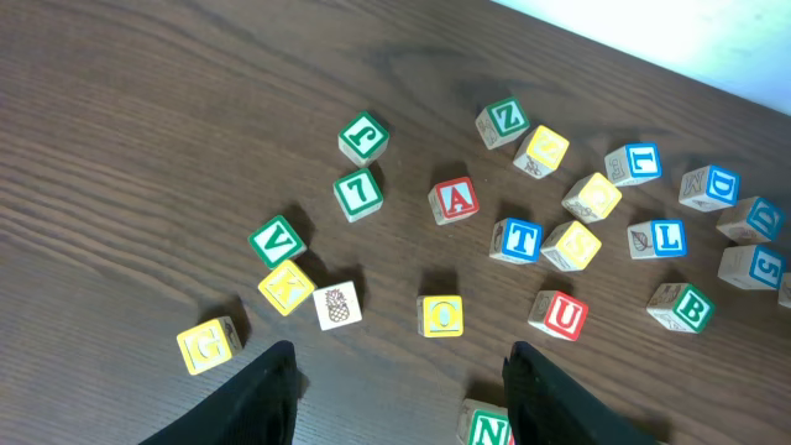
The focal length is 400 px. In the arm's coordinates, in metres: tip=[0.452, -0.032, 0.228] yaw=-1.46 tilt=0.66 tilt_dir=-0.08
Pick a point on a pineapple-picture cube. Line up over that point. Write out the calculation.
Pineapple-picture cube: pixel (336, 300)
Where the gripper would land: (355, 322)
Error right in the picture ≈ -0.014 m
Error up in the picture ≈ 0.016 m
Picture right, in the arm's axes = (cos(yaw), sin(yaw)) = (cos(-1.46), sin(-1.46)) = (0.111, -0.994)
Picture up, in the arm's axes = (-sin(yaw), cos(yaw)) = (0.994, 0.111)
Move = error right · picture right + error up · picture up = -0.014 · (0.111, -0.994) + 0.016 · (0.994, 0.111) = (0.014, 0.016) m
New position = tip + move = (0.452, -0.032) + (0.014, 0.016) = (0.466, -0.016) m
Distance to move = √(0.014² + 0.016²) = 0.021 m
Already lined up (within 0.02 m)? 0.021 ≥ 0.02, so no
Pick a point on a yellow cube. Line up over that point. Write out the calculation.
Yellow cube: pixel (591, 199)
Where the gripper would land: (355, 322)
Error right in the picture ≈ 0.192 m
Error up in the picture ≈ 0.099 m
Picture right, in the arm's axes = (cos(yaw), sin(yaw)) = (cos(-1.46), sin(-1.46)) = (0.111, -0.994)
Picture up, in the arm's axes = (-sin(yaw), cos(yaw)) = (0.994, 0.111)
Move = error right · picture right + error up · picture up = 0.192 · (0.111, -0.994) + 0.099 · (0.994, 0.111) = (0.120, -0.180) m
New position = tip + move = (0.452, -0.032) + (0.120, -0.180) = (0.572, -0.212) m
Distance to move = √(0.120² + (-0.180)²) = 0.216 m
Already lined up (within 0.02 m)? 0.216 ≥ 0.02, so no
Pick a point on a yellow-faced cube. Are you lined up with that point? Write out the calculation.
Yellow-faced cube: pixel (287, 288)
Where the gripper would land: (355, 322)
Error right in the picture ≈ -0.050 m
Error up in the picture ≈ 0.024 m
Picture right, in the arm's axes = (cos(yaw), sin(yaw)) = (cos(-1.46), sin(-1.46)) = (0.111, -0.994)
Picture up, in the arm's axes = (-sin(yaw), cos(yaw)) = (0.994, 0.111)
Move = error right · picture right + error up · picture up = -0.050 · (0.111, -0.994) + 0.024 · (0.994, 0.111) = (0.018, 0.052) m
New position = tip + move = (0.452, -0.032) + (0.018, 0.052) = (0.470, 0.020) m
Distance to move = √(0.018² + 0.052²) = 0.055 m
Lined up (within 0.02 m)? 0.055 ≥ 0.02, so no
